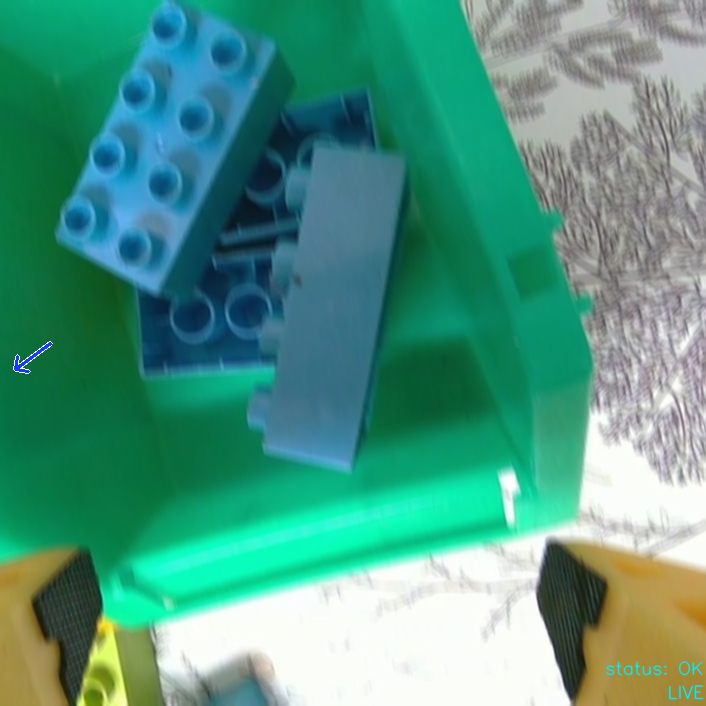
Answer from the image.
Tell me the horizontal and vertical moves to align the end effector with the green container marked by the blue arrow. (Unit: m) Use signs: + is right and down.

[-0.067, -0.014]

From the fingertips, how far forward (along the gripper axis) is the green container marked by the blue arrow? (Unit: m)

0.046

